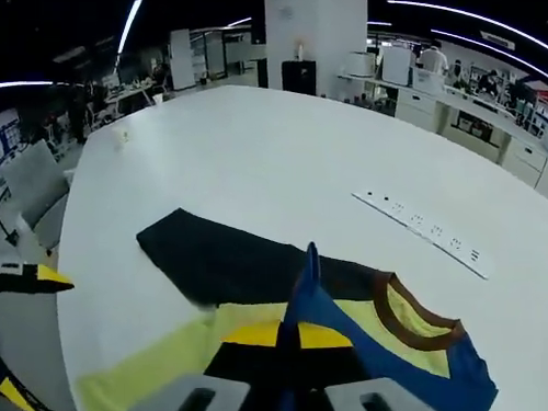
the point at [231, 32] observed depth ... 193.5 inches.
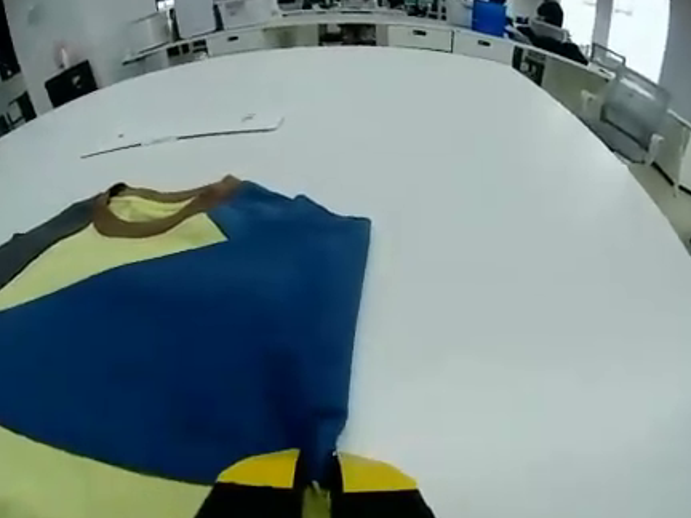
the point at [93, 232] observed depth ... 8.7 inches.
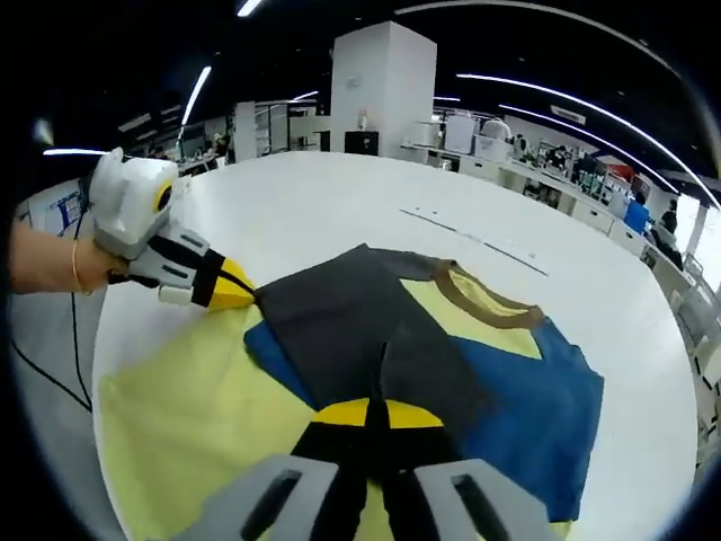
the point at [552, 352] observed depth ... 6.9 inches.
